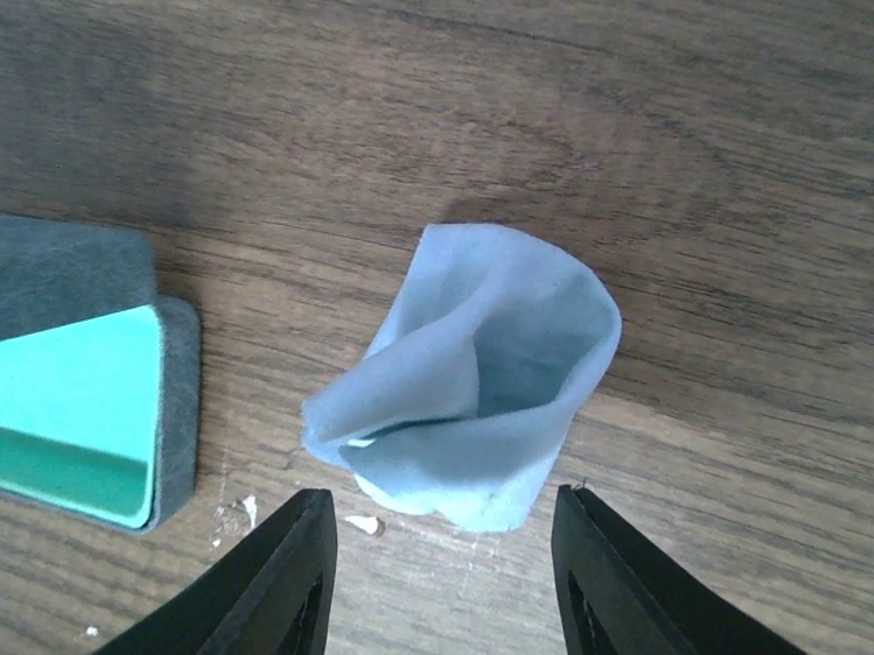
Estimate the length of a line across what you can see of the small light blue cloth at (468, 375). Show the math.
Physical size ≈ 4.6 cm
Edge pixels: (380, 328), (568, 429)
Size in the image = sqrt((568 - 380)^2 + (429 - 328)^2) = 213 px
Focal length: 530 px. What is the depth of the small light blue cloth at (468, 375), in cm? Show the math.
Distance from the camera = focal length * physical size / size in the image = 530 * 4.6 / 213 = 11.4 cm
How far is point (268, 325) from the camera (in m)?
0.148
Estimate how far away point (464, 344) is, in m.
0.103
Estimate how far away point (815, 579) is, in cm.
12.0
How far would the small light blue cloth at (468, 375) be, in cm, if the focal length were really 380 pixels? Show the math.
Distance from the camera = focal length * physical size / size in the image = 380 * 4.6 / 213 = 8.2 cm
